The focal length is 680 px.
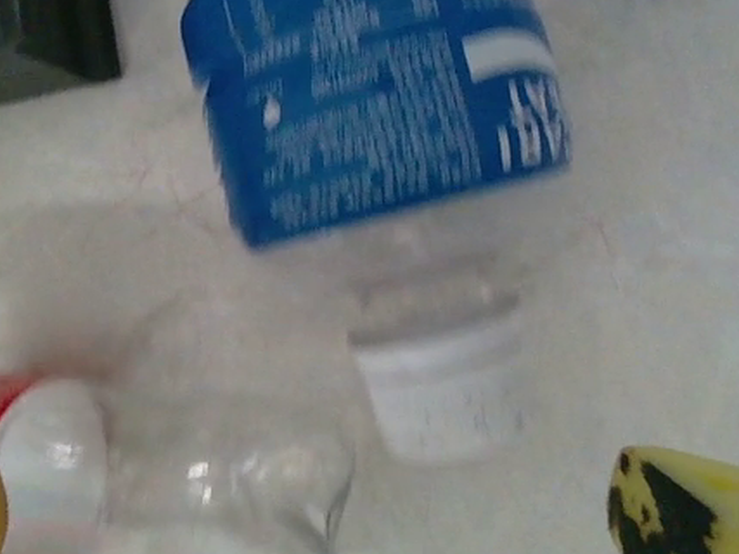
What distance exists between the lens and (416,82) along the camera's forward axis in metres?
0.098

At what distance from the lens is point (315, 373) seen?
0.545ft

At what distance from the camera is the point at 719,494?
0.265ft

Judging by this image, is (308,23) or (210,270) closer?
(308,23)

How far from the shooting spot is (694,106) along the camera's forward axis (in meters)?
0.154

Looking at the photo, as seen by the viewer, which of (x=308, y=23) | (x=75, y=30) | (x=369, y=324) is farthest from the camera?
(x=75, y=30)

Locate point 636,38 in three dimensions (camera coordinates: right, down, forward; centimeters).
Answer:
(5.9, -5.3, 15.3)

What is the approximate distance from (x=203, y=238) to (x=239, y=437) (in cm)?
5.0

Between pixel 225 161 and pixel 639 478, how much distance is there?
0.076m

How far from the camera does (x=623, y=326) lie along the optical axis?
0.521 ft

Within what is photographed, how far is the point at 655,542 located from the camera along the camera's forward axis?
0.090 m

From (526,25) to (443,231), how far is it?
1.37 inches

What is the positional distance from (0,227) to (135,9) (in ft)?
0.222

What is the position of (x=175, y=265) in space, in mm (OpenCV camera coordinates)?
(-49, -3, 167)

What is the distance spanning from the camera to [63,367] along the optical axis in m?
0.172

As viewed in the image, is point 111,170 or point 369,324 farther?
point 111,170

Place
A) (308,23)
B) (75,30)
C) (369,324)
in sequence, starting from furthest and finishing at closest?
(75,30) → (369,324) → (308,23)

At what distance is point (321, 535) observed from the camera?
16.9 centimetres

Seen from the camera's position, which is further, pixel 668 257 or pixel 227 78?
pixel 668 257

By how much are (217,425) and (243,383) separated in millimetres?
13

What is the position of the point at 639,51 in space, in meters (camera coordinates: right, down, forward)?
(0.059, -0.050, 0.154)

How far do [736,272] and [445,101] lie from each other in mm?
92

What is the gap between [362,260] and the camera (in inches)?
4.39
